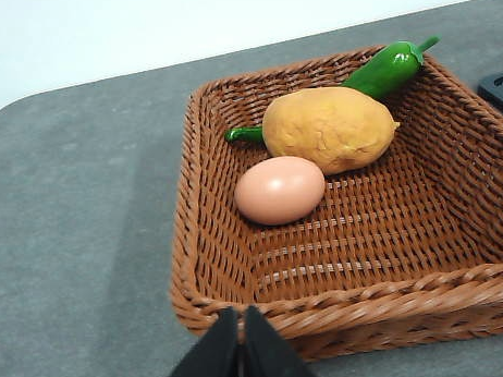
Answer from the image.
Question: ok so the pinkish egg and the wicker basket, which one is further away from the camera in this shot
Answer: the pinkish egg

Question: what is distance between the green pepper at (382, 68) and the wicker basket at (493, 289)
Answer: 23.3cm

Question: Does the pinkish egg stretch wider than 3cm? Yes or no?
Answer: yes

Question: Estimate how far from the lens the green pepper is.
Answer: 37.9cm

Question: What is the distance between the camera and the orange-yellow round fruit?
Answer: 33.1cm

